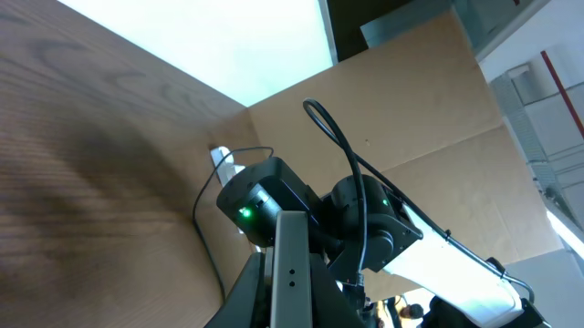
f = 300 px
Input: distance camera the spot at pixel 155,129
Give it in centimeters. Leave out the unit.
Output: 53.6
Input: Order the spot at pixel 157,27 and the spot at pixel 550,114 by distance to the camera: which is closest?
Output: spot at pixel 157,27
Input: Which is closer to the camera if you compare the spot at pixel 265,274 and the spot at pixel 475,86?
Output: spot at pixel 265,274
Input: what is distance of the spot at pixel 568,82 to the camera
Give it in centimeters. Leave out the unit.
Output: 243.1
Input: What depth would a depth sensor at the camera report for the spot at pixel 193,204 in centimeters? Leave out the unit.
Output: 55.8
